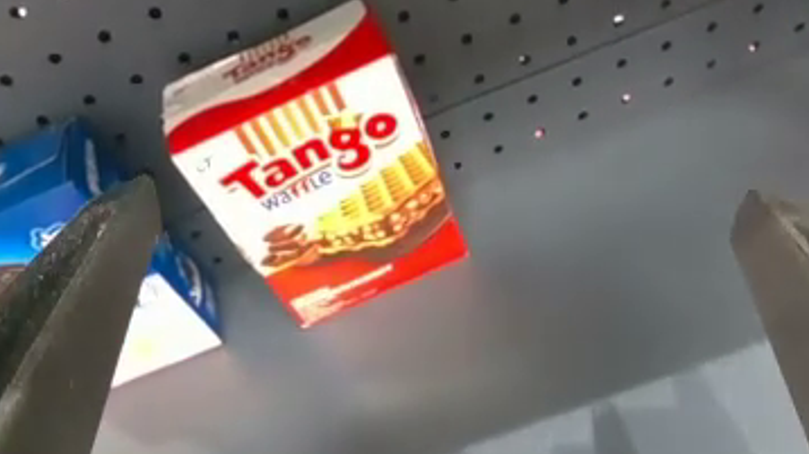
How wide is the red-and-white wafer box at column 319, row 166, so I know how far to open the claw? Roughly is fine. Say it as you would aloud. Ten centimetres.
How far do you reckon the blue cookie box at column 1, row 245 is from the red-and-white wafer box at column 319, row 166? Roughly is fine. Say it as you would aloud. Fifteen centimetres.
